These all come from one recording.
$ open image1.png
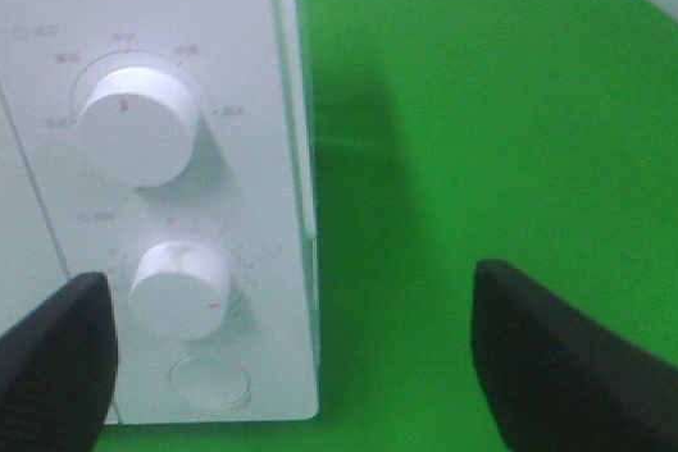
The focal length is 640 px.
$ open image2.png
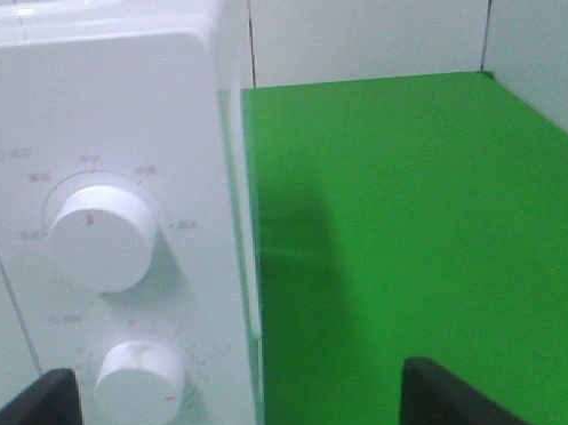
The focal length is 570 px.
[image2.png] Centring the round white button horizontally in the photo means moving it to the right.
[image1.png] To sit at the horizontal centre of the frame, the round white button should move right.
